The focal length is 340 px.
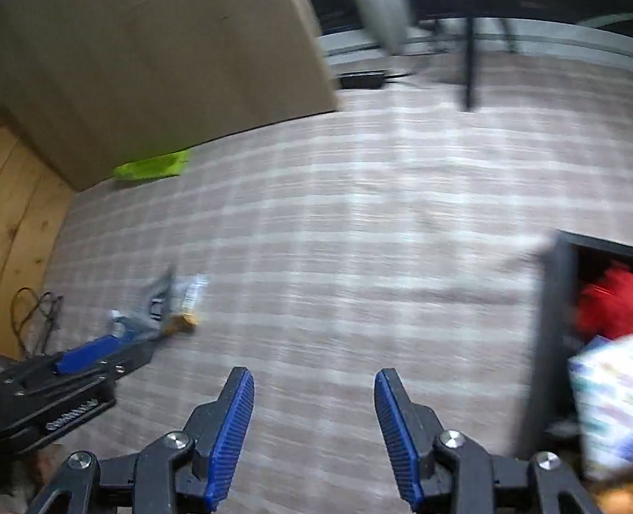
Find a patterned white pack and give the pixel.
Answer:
(614,404)

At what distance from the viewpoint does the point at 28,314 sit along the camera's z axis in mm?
462

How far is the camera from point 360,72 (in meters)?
0.390

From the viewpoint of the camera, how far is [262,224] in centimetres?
34.4

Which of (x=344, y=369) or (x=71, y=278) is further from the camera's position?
(x=71, y=278)

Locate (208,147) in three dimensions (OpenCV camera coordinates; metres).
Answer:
(-0.150, -0.156, 0.443)

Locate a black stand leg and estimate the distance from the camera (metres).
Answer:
(468, 59), 0.284 metres

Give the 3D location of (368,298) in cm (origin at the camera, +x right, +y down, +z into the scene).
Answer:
(4.2, 3.3, 27.0)

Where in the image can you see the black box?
(546, 340)

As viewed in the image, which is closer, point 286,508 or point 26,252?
point 286,508

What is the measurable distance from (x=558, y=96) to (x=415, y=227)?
257 millimetres

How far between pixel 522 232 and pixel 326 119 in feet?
0.826

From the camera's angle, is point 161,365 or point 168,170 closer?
point 161,365

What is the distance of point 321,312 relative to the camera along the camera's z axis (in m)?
0.279

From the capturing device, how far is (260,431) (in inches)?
9.89

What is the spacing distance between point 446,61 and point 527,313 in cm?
32.8

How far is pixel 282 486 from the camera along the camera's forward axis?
0.224 m

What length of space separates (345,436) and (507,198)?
0.241 metres

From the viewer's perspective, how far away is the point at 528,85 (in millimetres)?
307

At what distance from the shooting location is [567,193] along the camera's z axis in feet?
0.799
